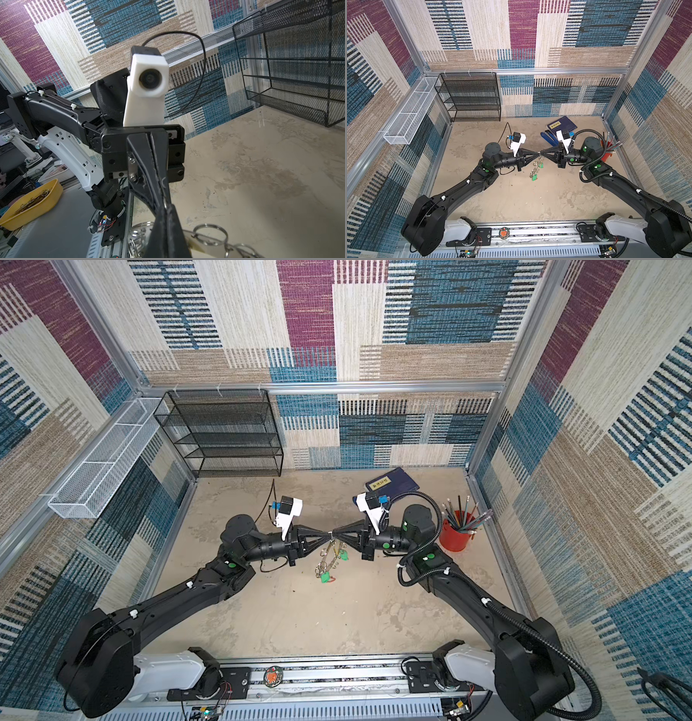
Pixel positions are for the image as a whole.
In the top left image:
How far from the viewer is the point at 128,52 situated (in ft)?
2.026

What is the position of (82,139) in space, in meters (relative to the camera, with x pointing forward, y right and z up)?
(0.271, -0.171, -0.018)

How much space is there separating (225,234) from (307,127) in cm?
46.1

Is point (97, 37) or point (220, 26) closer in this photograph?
point (97, 37)

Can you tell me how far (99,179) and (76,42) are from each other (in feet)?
1.709

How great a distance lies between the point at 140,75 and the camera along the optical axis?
0.137 metres

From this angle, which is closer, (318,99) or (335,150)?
(335,150)

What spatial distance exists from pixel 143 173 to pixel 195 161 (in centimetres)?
48.9

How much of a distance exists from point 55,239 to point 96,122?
0.528 meters

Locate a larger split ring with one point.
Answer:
(210,232)

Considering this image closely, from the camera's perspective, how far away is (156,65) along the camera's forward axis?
13.3 centimetres

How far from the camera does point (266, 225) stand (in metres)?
0.335

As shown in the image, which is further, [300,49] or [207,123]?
[207,123]

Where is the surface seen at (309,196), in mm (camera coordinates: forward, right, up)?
(352, 316, -148)

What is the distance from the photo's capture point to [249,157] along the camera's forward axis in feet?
1.674

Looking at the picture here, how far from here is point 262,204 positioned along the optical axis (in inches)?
14.68

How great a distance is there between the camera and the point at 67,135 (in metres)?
0.393

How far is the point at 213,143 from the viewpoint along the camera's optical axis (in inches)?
25.33
